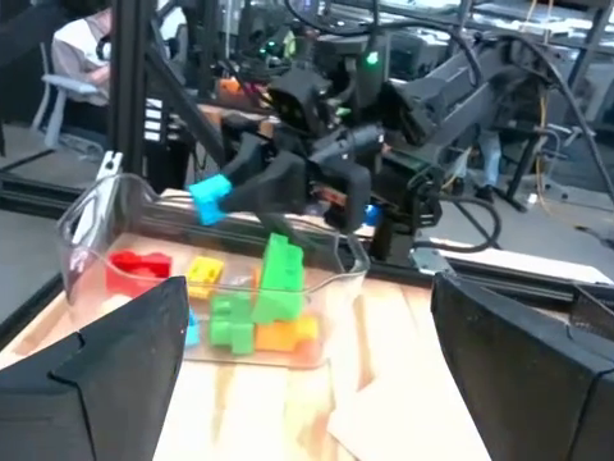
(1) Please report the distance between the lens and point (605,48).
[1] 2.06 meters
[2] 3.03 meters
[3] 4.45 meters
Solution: 3
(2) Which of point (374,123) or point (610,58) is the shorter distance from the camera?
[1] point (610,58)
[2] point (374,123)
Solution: 2
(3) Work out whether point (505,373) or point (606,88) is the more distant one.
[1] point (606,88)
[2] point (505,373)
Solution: 1
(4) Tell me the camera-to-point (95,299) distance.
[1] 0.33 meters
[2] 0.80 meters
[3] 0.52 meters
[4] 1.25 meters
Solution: 1
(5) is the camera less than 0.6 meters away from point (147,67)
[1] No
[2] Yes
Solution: 2
